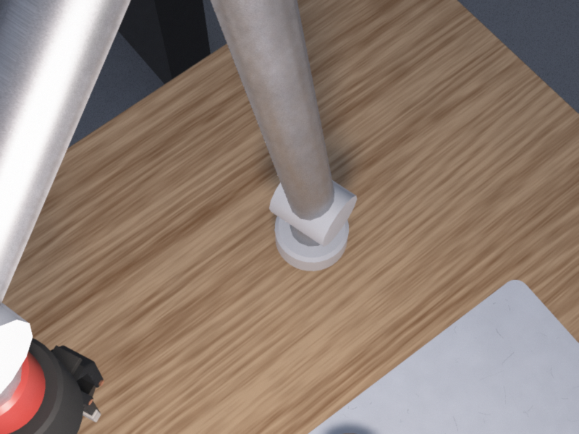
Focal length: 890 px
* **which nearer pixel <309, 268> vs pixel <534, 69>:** pixel <309, 268>
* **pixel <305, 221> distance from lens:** 879 mm
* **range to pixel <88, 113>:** 2120 mm
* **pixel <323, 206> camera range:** 847 mm
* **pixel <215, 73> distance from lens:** 1076 mm
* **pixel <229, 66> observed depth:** 1080 mm
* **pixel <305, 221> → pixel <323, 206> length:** 40 mm
